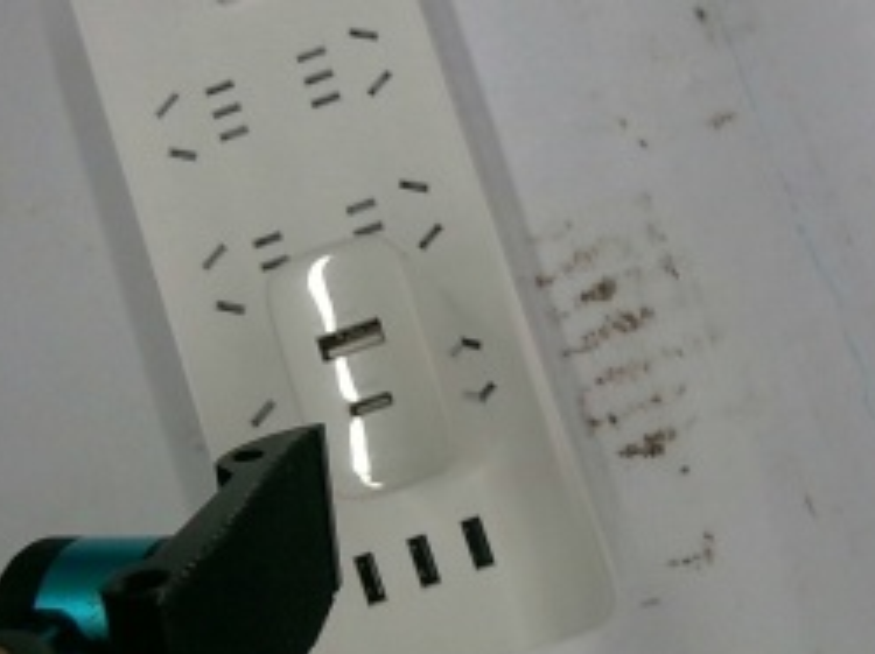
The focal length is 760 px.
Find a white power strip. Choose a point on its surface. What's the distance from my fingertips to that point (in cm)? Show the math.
Where the fingertips would meet: pixel (607, 477), depth ≈ 11.2 cm
White power strip: pixel (306, 183), depth ≈ 19.1 cm
Forward = object depth − fingertip depth = 19.1 − 11.2 = 7.9 cm
Right of the fingertips ≈ -7.0 cm
Down from the fingertips ≈ -6.8 cm
Distance = √(forward² + right² + down²) = √(7.9² + (-7.0)² + (-6.8)²) = 12.6 cm
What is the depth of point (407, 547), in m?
0.183
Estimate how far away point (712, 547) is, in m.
0.209
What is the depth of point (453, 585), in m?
0.182
